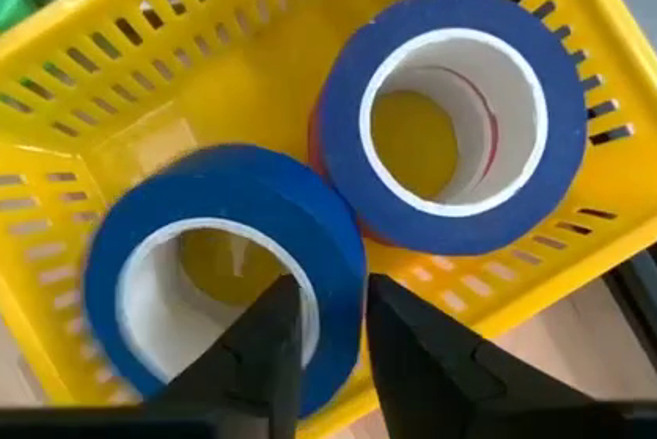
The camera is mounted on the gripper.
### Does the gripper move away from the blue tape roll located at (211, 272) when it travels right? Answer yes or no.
yes

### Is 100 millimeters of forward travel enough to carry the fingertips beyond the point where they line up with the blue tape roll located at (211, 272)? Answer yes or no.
yes

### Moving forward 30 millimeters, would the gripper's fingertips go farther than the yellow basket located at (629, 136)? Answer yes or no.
yes

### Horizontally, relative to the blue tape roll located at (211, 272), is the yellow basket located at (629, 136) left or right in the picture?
right

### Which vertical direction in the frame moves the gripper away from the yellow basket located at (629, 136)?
down

